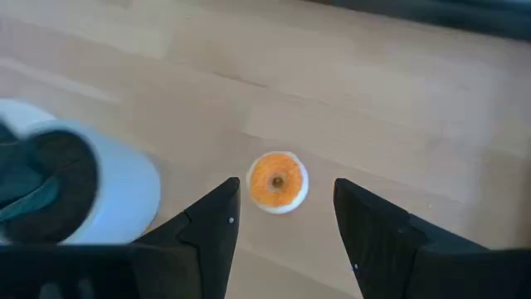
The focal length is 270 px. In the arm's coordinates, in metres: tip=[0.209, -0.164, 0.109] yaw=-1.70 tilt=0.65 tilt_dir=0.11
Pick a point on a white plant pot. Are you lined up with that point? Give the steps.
White plant pot: pixel (99, 195)
Where the gripper would land, going straight down: (304, 209)
Gap right in the picture ≈ -0.124 m
Gap up in the picture ≈ 0.005 m
Picture right, in the arm's axes = (cos(yaw), sin(yaw)) = (cos(-1.70), sin(-1.70)) = (-0.129, -0.992)
Picture up, in the arm's axes = (-sin(yaw), cos(yaw)) = (0.992, -0.129)
Move = gap right · picture right + gap up · picture up = -0.124 · (-0.129, -0.992) + 0.005 · (0.992, -0.129) = (0.021, 0.122) m
New position = tip + move = (0.209, -0.164) + (0.021, 0.122) = (0.230, -0.042) m
Length of the move = √(0.021² + 0.122²) = 0.124 m
Lined up (within 0.02 m)? 0.124 ≥ 0.02, so no
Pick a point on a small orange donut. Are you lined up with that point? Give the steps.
Small orange donut: pixel (277, 181)
Where the gripper would land, going straight down: (304, 209)
Gap right in the picture ≈ -0.020 m
Gap up in the picture ≈ 0.022 m
Picture right, in the arm's axes = (cos(yaw), sin(yaw)) = (cos(-1.70), sin(-1.70)) = (-0.129, -0.992)
Picture up, in the arm's axes = (-sin(yaw), cos(yaw)) = (0.992, -0.129)
Move = gap right · picture right + gap up · picture up = -0.020 · (-0.129, -0.992) + 0.022 · (0.992, -0.129) = (0.024, 0.017) m
New position = tip + move = (0.209, -0.164) + (0.024, 0.017) = (0.233, -0.147) m
Length of the move = √(0.024² + 0.017²) = 0.029 m
Lined up (within 0.02 m)? 0.029 ≥ 0.02, so no
